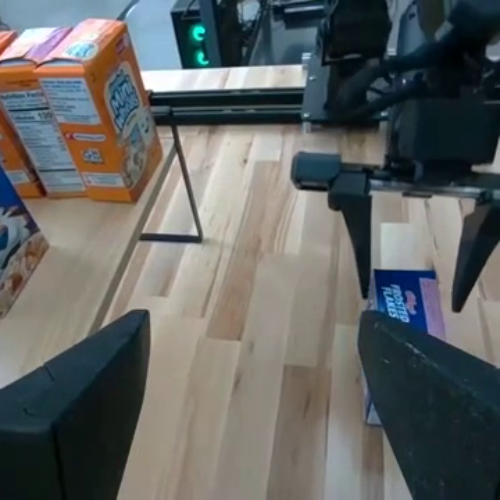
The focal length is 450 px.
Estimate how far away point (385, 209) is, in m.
0.536
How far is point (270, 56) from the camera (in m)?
2.477
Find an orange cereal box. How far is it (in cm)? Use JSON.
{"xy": [11, 75], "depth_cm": 31.1}
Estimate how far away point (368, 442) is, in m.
0.365
